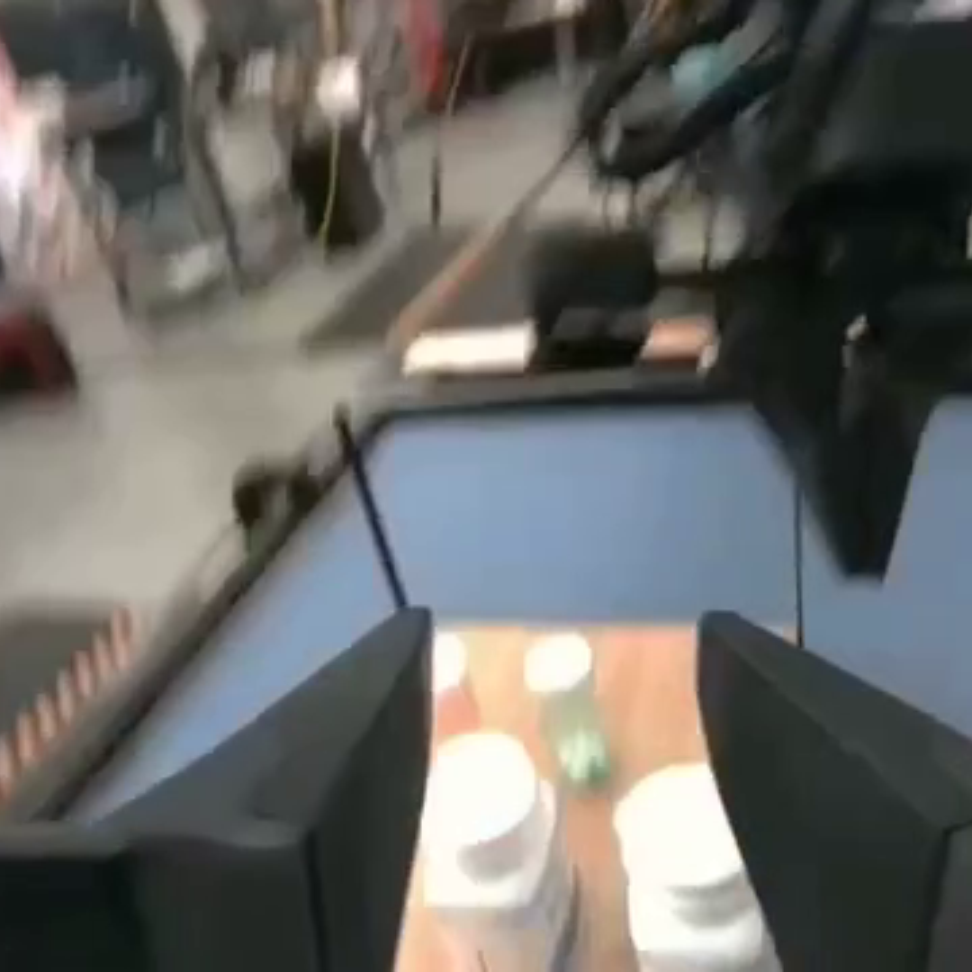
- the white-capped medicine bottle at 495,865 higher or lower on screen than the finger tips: lower
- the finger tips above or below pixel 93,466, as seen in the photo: below
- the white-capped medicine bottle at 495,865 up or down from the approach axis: down
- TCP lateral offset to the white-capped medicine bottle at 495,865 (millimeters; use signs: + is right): -9
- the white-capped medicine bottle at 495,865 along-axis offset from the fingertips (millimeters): 106
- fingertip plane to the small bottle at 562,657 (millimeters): 202
